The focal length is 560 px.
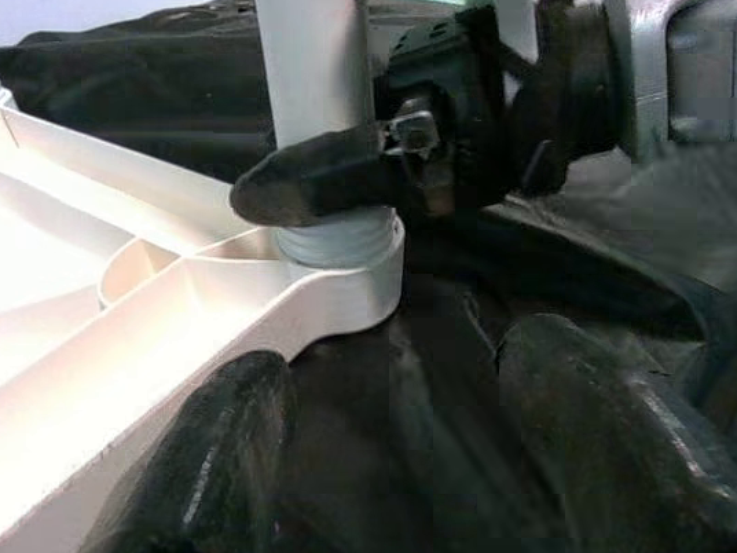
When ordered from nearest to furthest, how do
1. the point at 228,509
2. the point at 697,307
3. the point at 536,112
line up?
the point at 228,509, the point at 536,112, the point at 697,307

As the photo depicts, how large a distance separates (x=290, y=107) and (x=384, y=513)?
5.29 inches

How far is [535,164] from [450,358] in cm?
7.9

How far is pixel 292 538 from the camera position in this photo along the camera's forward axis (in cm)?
15.9

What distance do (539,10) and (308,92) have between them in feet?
0.243

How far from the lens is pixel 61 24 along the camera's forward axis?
1.824 ft

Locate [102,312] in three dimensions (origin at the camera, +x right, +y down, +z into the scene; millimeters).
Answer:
(-91, 13, 188)

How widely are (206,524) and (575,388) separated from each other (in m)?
0.051

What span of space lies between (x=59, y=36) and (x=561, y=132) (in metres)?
0.535

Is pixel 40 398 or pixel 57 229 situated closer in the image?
pixel 40 398

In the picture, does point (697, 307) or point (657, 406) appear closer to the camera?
point (657, 406)

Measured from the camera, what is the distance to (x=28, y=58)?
17.14 inches

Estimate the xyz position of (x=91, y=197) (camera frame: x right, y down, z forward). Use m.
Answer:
(-0.145, -0.041, 0.291)

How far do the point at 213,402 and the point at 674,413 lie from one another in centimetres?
5.8

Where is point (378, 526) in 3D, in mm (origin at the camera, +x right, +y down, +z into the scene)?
(3, 73, 161)

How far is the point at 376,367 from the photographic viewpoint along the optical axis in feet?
0.693

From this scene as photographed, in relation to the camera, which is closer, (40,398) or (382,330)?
(40,398)

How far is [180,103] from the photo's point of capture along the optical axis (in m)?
0.392

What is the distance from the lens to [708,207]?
0.282 m

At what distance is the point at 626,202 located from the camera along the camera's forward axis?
11.28 inches

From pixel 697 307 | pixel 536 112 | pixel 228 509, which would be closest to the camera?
pixel 228 509

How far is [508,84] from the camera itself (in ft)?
0.543

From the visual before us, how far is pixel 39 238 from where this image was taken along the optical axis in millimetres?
283
